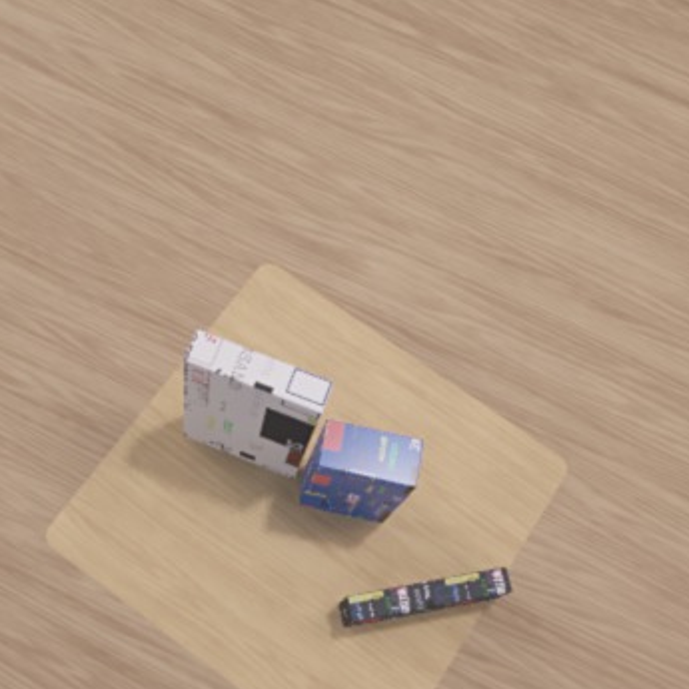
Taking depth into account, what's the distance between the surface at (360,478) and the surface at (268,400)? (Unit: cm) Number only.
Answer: 8
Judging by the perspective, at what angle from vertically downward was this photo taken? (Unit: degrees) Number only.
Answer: 24
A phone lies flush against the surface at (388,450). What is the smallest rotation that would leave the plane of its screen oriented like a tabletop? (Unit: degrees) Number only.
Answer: 0
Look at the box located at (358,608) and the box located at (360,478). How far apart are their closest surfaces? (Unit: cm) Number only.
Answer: 5
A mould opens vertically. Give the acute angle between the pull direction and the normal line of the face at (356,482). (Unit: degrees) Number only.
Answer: 88
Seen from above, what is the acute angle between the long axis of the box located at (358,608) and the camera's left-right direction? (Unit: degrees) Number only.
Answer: 13
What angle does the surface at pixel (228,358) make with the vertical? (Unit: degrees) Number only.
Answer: 90
